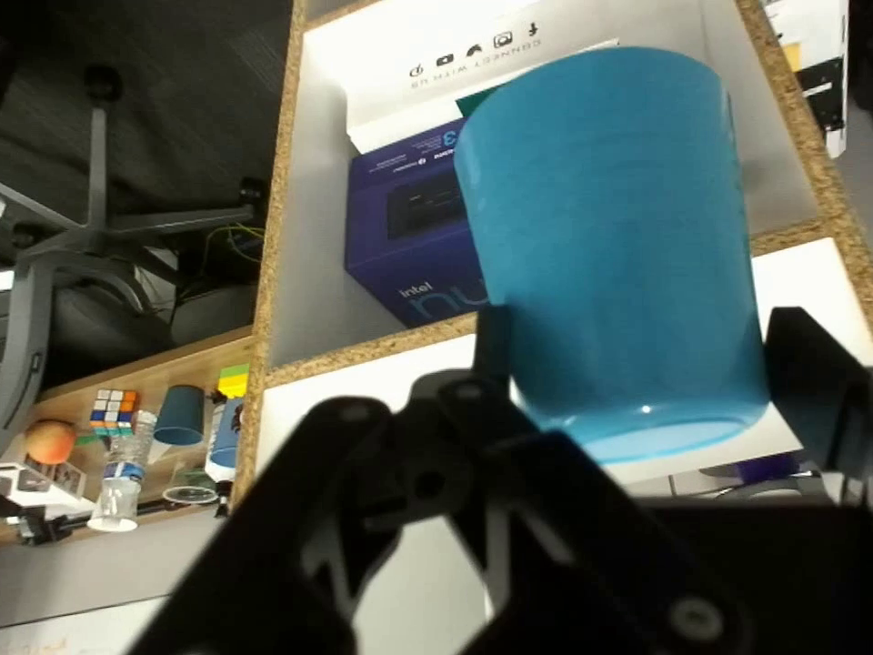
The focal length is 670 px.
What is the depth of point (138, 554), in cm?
152.7
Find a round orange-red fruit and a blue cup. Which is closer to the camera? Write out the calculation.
Round orange-red fruit: at (51, 440), depth ≈ 108.7 cm
Blue cup: at (612, 210), depth ≈ 14.9 cm
Depths: 14.9 < 108.7
Closer to the camera: blue cup
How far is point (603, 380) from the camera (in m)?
0.14
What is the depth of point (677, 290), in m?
0.14
